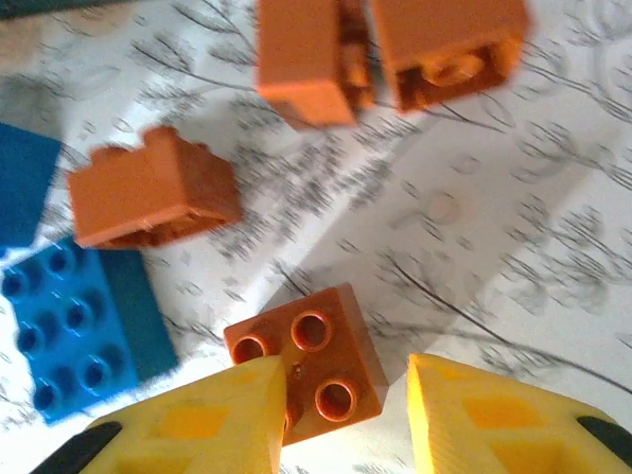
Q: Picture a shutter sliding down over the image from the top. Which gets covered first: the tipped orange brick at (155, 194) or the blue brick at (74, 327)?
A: The tipped orange brick
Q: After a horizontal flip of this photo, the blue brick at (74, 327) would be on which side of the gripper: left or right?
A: Right
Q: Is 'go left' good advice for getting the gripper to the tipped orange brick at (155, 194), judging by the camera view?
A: Yes
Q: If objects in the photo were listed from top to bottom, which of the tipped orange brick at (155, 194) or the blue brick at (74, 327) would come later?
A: The blue brick
